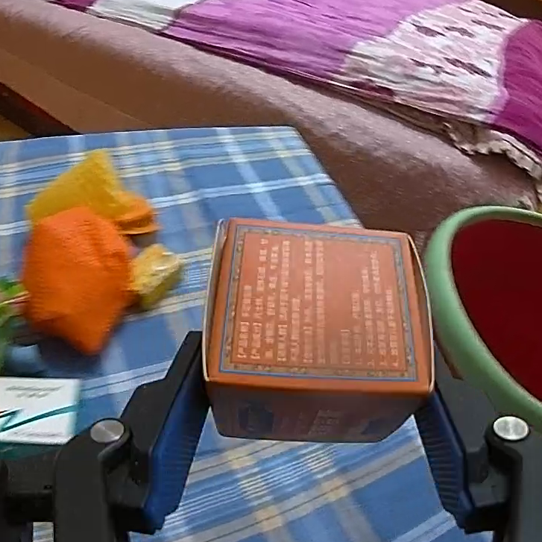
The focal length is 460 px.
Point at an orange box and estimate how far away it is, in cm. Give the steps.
Location: (317, 322)
Opposite edges: (205, 326), (431, 336)
Size in the image = sqrt((431 - 205)^2 + (336 - 326)^2) = 226 px
Physical size: about 5.1 cm
Depth = focal length * physical size / size in the image = 460 * 5.1 / 226 = 10.4 cm
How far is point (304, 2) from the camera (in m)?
1.211
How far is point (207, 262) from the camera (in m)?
0.325
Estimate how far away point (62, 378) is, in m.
0.227
